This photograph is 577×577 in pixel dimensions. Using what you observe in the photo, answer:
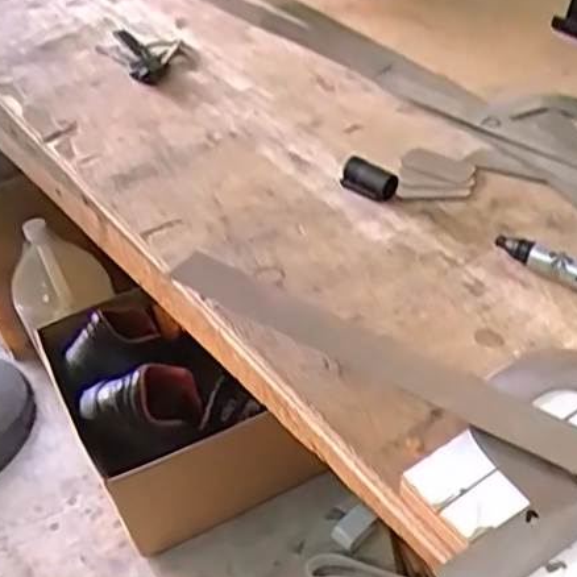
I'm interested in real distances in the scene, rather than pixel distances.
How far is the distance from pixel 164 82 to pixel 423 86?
0.20 metres

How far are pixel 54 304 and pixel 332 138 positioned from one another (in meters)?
0.89

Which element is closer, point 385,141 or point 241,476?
point 385,141

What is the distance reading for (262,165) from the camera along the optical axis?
0.54m

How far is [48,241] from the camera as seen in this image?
1.29 m

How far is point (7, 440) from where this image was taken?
137.0cm

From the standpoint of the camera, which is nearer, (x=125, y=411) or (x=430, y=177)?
(x=430, y=177)

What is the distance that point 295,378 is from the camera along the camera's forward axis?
0.41 metres

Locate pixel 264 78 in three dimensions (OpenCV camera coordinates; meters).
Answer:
(-0.017, -0.157, 0.620)

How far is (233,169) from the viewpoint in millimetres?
544

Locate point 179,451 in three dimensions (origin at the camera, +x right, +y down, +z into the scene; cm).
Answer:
(-14.5, 21.8, 104.4)

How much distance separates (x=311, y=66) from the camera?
2.037 ft

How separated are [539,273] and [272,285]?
0.507ft

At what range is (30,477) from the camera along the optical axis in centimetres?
128.1

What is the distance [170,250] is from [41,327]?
89.2cm

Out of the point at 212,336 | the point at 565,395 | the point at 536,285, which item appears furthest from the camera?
the point at 212,336

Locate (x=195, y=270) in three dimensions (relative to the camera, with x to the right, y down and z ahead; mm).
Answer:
(-52, -9, 453)

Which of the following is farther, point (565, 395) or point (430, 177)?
point (430, 177)

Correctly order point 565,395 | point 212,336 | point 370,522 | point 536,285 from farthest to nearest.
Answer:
point 370,522 > point 212,336 > point 536,285 > point 565,395

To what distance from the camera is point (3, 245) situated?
137.4cm

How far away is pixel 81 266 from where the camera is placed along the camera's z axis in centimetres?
131.7

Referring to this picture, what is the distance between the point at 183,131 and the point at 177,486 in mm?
649

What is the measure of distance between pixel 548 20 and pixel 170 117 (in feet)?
1.02
